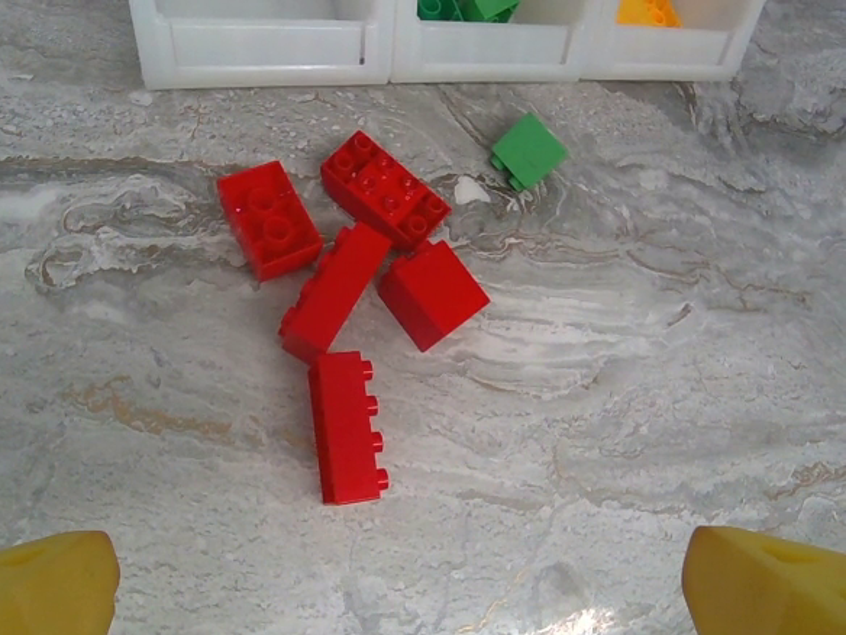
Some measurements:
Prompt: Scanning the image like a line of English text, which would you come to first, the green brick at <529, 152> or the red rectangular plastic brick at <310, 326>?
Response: the red rectangular plastic brick

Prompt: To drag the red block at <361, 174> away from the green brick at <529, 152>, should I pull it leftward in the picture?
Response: yes

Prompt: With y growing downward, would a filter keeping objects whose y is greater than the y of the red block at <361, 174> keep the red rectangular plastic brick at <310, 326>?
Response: yes

